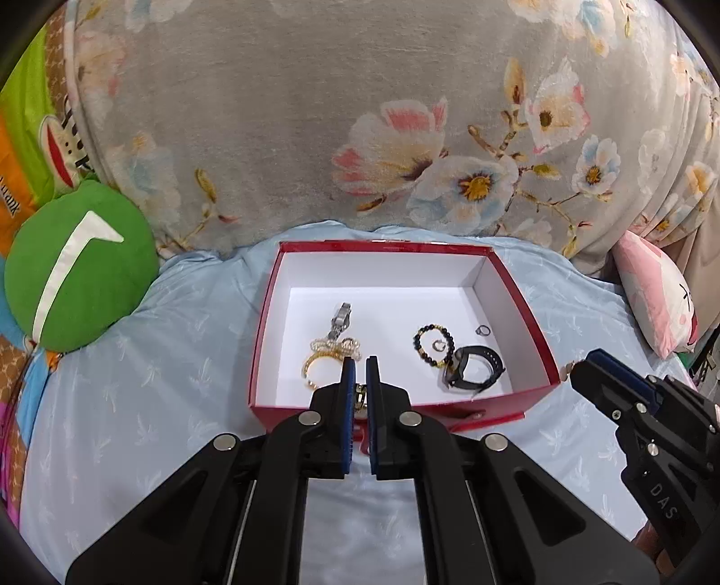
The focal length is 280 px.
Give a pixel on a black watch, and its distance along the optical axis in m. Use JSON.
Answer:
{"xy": [472, 371], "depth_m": 0.347}

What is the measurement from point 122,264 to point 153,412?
0.292 m

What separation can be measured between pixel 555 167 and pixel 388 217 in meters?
0.365

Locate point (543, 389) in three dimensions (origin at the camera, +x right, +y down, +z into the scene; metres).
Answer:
(0.196, 0.105, 0.236)

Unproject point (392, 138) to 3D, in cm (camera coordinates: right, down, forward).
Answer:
(4.9, -23.2, 37.3)

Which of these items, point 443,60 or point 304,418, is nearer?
point 304,418

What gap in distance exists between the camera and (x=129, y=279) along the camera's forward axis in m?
0.391

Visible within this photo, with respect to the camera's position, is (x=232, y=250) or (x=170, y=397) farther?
(x=232, y=250)

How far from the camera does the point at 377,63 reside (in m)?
0.274

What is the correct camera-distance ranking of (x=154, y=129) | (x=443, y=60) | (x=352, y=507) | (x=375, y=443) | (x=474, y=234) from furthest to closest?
(x=474, y=234) > (x=154, y=129) > (x=443, y=60) > (x=352, y=507) > (x=375, y=443)

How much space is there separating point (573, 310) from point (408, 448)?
0.589 m

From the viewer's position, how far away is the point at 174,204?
15.98 inches

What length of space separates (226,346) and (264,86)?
37.2 cm

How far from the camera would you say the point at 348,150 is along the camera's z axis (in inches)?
15.22

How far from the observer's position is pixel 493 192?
0.465m

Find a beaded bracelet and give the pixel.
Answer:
(431, 344)

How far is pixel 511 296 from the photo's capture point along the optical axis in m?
0.354

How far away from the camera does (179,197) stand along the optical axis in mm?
398

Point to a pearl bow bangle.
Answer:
(332, 352)

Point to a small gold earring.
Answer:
(360, 398)

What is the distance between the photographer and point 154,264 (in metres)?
0.451

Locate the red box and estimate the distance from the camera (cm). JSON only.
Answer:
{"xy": [265, 315], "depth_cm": 29.6}
